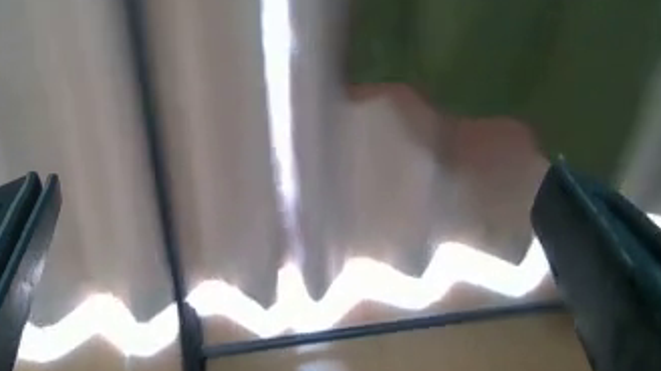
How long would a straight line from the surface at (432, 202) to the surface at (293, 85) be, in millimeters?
309 millimeters

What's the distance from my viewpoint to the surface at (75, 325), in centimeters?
103.5 centimeters

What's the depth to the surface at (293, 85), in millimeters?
876 millimeters

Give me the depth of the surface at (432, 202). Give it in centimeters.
104.5 centimeters

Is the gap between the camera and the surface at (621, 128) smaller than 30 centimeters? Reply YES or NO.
NO

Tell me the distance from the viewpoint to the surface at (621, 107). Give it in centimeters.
68.6 centimeters

